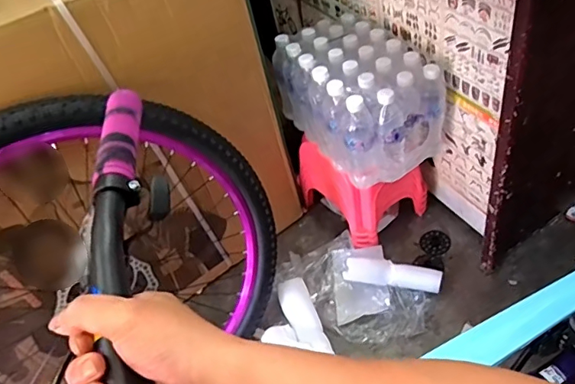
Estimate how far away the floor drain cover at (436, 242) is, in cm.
122.8
